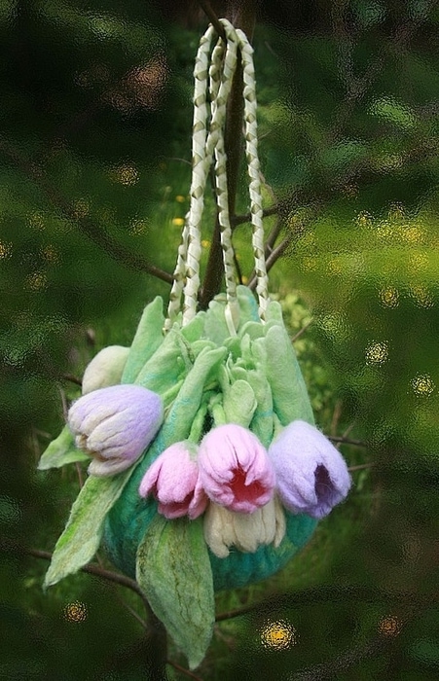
Relative to the camera, point <83, 537> sits at a depth of 88 centimetres.
The camera sees the felt flower at pixel <309, 470> at a depth of 85 centimetres.
The distance between the lens and the teal bag bottom at pixel <224, 569> is 90 centimetres.
The felted handbag at pixel <200, 413> sits 92 centimetres from the camera.
The estimated distance from the felt flower at pixel <309, 470> to the green felt leaf at pixel <179, 583> is 15 centimetres.
Between the pair of braided straps at pixel <203, 159> and the teal bag bottom at pixel <224, 569>, the distance is 43 centimetres.
The z-distance from the camera to the pair of braided straps at pixel <203, 159> is 102 centimetres.
